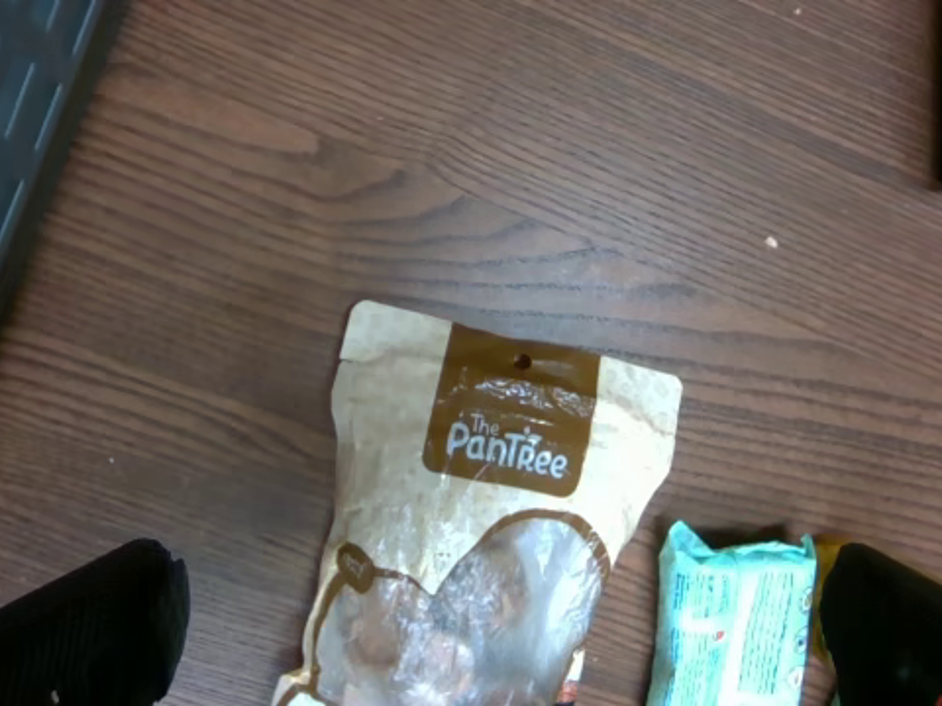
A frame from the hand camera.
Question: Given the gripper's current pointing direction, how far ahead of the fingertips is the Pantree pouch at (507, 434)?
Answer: 15.7 centimeters

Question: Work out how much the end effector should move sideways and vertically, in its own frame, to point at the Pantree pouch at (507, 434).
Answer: Right: 1.0 centimeters, then down: 7.7 centimeters

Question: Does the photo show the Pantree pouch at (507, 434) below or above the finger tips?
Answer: Above

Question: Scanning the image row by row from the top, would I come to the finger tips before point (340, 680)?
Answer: Yes

